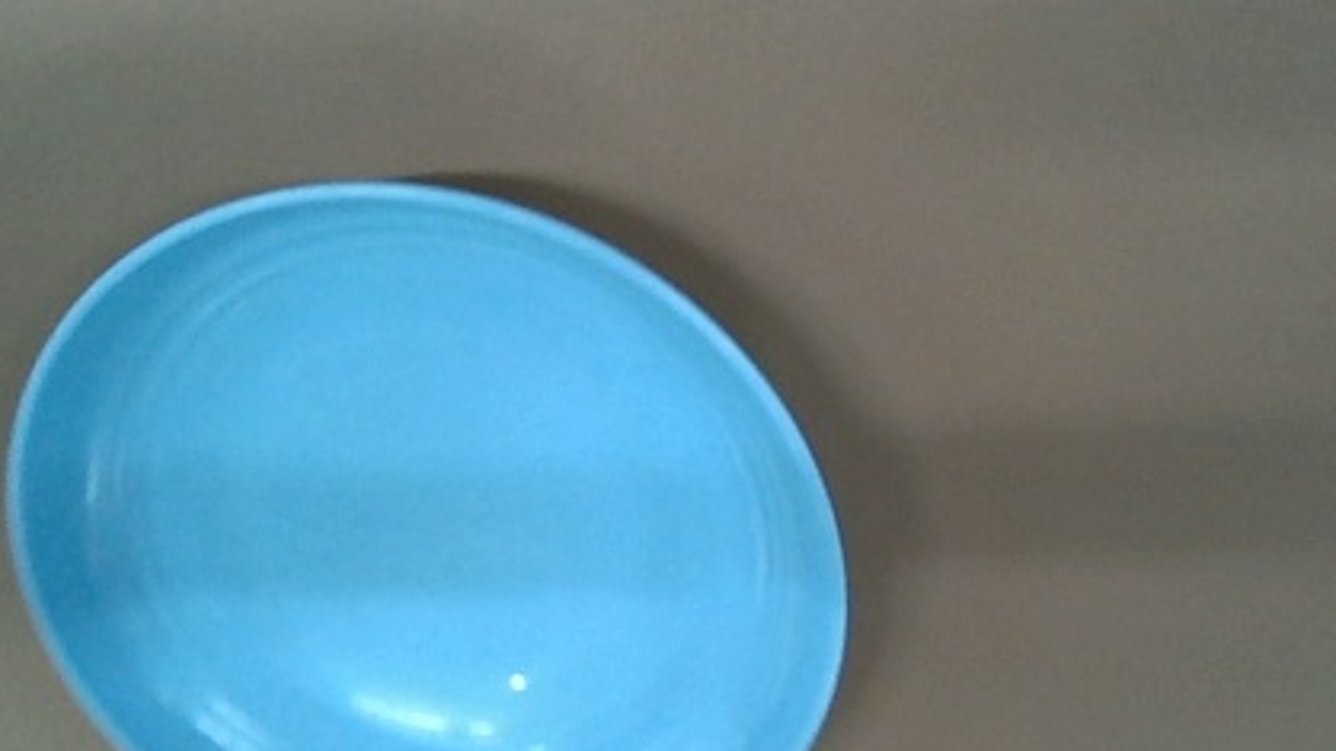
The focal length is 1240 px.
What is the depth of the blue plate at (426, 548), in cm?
28.4
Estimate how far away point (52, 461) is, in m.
0.291
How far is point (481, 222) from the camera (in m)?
0.264
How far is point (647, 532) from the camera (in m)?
0.299
